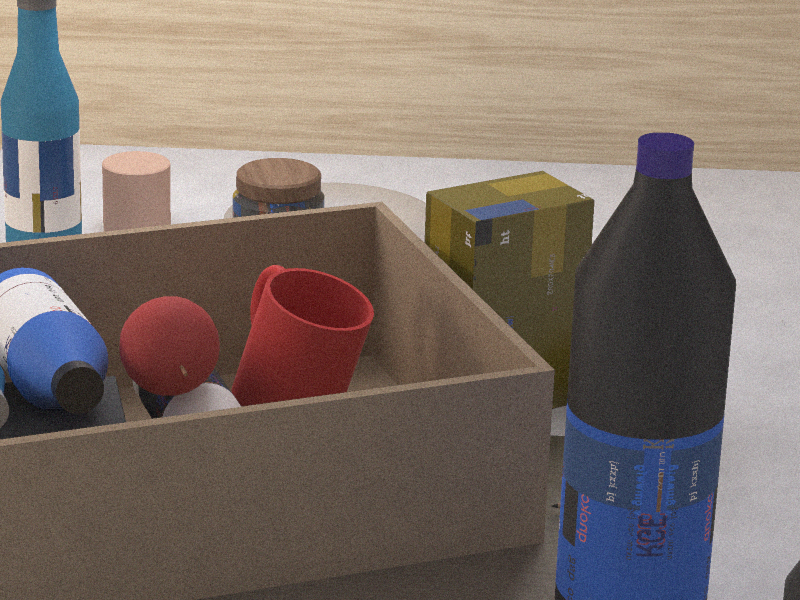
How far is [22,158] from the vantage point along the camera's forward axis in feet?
6.036

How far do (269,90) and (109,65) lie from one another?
0.144 metres

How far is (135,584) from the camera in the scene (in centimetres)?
141.5

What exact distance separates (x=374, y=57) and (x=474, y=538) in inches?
29.02

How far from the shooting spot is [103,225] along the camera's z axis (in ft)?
6.447

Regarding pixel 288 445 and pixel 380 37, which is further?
pixel 380 37

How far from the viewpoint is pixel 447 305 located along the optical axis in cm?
160.0

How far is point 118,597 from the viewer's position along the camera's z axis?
141.5 cm

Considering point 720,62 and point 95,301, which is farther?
point 720,62

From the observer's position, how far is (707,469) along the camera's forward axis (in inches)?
52.21

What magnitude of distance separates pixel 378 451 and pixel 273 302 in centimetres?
15.1

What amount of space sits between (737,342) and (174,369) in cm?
51.5

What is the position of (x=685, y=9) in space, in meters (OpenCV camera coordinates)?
(0.251, -0.255, 2.103)

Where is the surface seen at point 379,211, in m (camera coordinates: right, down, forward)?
(-0.015, -0.063, 1.705)

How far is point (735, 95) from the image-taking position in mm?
2133

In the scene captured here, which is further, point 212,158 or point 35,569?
point 212,158

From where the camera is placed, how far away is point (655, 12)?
82.86 inches

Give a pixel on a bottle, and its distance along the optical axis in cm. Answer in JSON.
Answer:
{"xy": [49, 344], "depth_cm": 147.6}
